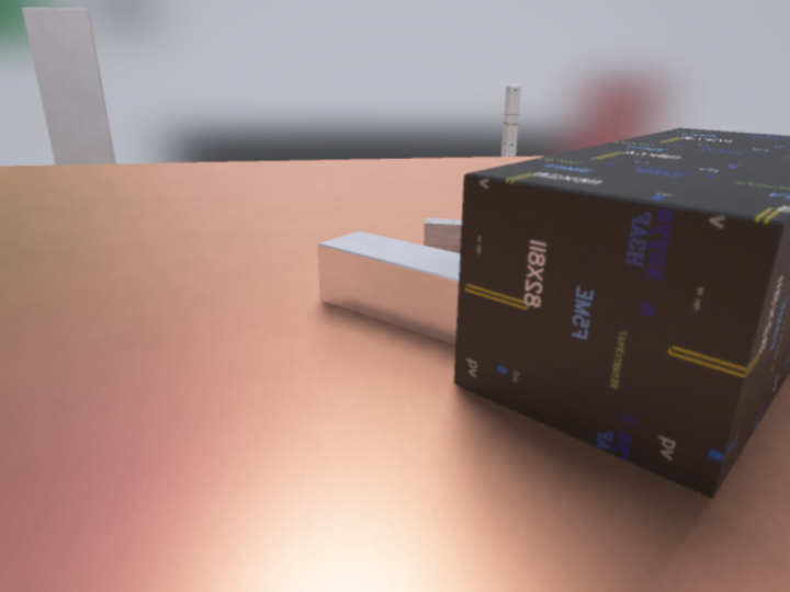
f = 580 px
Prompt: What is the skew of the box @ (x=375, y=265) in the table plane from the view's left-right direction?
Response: 38°

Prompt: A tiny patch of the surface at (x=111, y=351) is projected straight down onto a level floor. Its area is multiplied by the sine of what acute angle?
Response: 90°

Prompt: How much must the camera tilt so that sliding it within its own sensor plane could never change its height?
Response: 68°

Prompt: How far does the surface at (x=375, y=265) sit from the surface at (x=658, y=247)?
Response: 13 centimetres

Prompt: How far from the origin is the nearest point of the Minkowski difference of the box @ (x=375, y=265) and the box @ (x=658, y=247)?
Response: 1 centimetre

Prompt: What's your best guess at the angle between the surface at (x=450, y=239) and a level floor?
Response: 90°

